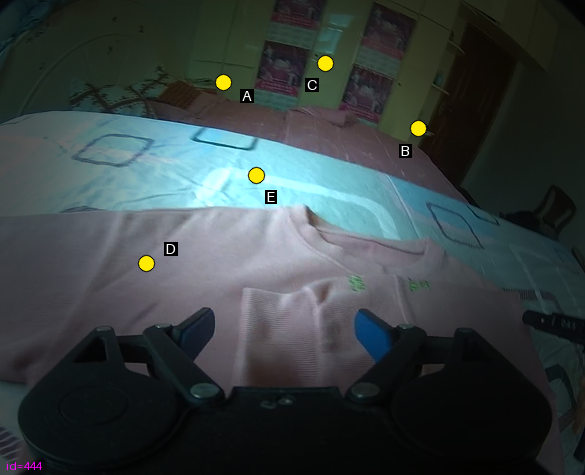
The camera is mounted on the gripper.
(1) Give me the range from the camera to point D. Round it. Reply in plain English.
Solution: The depth is 8 inches.
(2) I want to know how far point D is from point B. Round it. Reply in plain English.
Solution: My estimate is 112 inches.
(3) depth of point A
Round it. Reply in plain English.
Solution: It's roughly 79 inches from the lens.
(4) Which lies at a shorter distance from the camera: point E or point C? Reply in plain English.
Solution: Pretty sure it's point E.
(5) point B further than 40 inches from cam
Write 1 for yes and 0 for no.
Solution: 1
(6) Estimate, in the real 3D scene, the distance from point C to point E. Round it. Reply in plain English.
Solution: That's roughly 83 inches.
